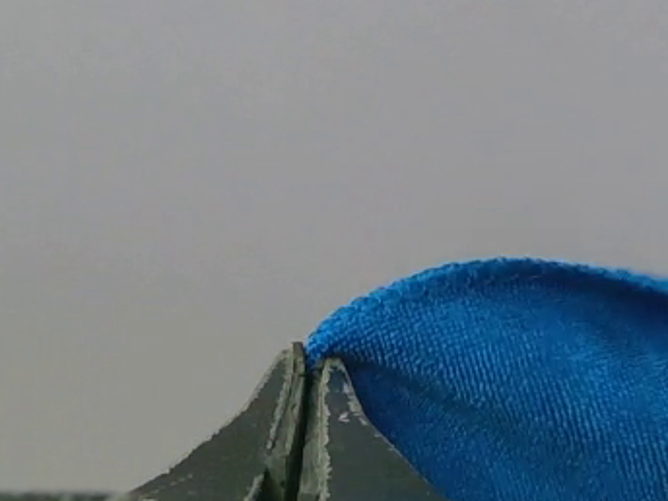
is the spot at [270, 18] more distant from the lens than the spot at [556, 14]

No

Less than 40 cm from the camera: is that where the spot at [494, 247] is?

No

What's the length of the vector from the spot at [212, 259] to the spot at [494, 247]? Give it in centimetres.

From the spot at [212, 259] to the spot at [494, 247] it is 29 cm.

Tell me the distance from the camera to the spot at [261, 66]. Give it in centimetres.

The spot at [261, 66] appears at a camera distance of 61 cm.

